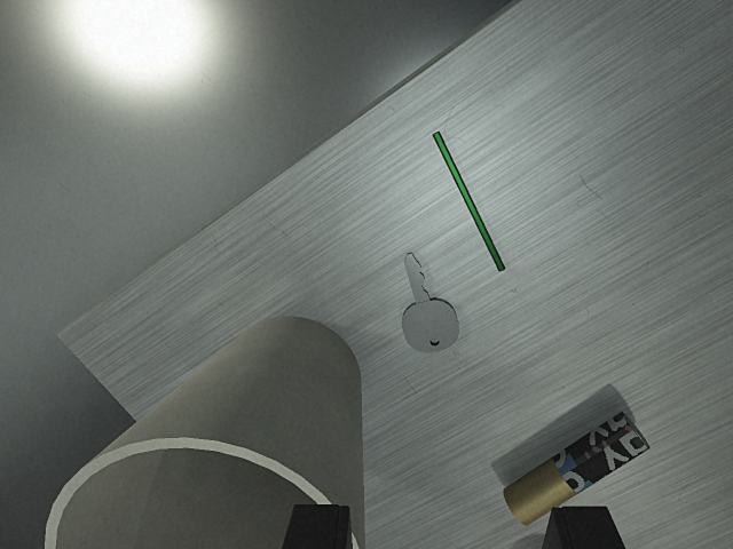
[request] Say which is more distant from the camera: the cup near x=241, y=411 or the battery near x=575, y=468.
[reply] the battery
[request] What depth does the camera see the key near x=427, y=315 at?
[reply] 236 millimetres
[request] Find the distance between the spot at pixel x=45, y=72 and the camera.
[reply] 900 millimetres
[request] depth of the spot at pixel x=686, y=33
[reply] 195 millimetres
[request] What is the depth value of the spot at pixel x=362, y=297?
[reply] 240 millimetres
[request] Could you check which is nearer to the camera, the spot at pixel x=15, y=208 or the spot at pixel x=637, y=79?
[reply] the spot at pixel x=637, y=79
